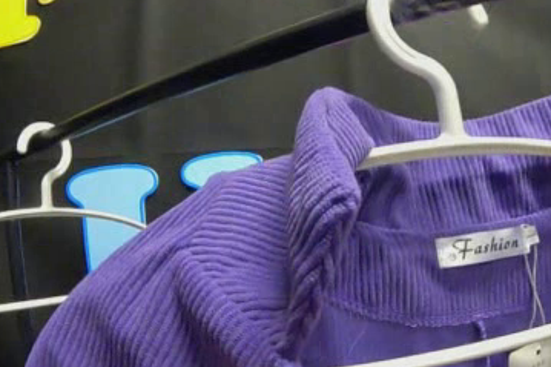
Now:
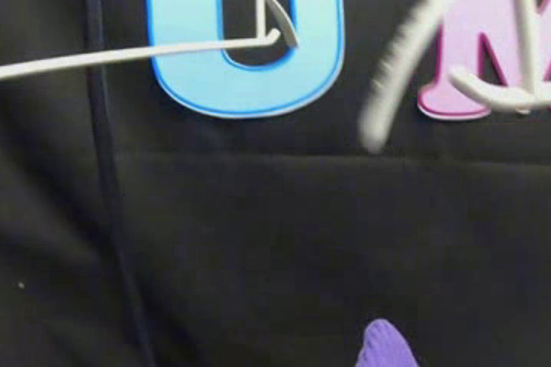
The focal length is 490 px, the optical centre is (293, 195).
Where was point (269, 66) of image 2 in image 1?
hidden
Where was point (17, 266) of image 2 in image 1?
out of view
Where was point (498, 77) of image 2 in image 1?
hidden
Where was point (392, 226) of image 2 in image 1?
out of view
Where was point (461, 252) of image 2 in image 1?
out of view
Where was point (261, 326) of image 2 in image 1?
out of view
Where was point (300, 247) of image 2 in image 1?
out of view
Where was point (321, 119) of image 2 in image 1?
hidden
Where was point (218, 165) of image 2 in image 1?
out of view
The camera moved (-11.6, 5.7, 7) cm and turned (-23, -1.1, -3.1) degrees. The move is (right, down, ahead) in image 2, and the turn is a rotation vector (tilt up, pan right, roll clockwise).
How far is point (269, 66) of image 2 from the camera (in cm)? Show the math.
Same point in image 1: hidden, so can't triangulate
Estimated depth ≈ 68.3 cm
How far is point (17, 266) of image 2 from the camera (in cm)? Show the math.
Same point in image 1: out of view, so can't triangulate
Estimated depth ≈ 83.5 cm
